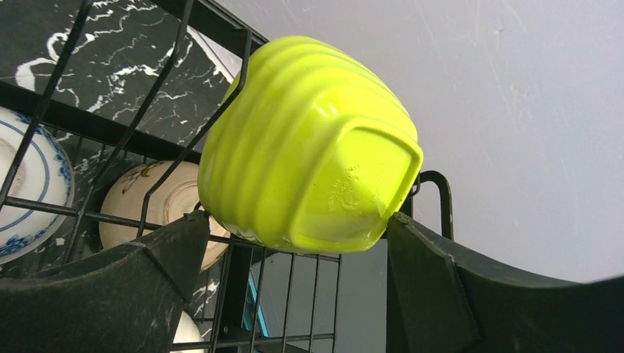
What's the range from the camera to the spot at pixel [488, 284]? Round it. 7 centimetres from the camera.
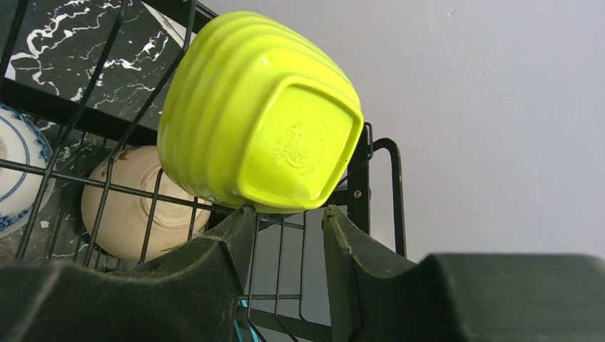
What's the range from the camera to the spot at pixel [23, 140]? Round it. 22 centimetres from the camera.
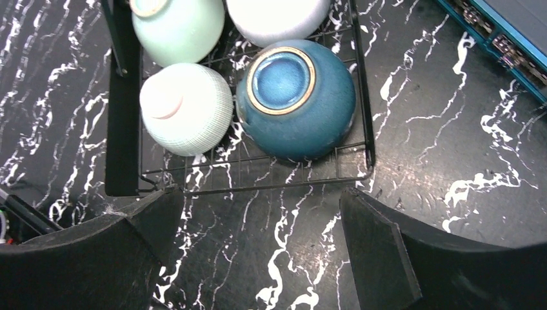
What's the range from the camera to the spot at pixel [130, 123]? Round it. 35 centimetres from the camera.
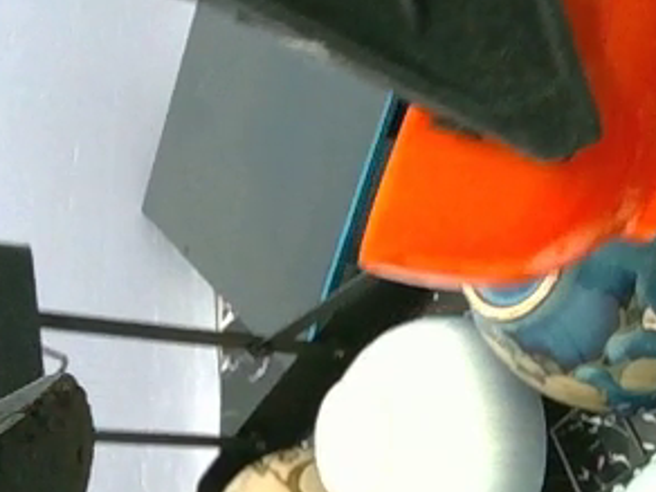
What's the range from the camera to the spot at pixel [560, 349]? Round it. 34 centimetres from the camera.
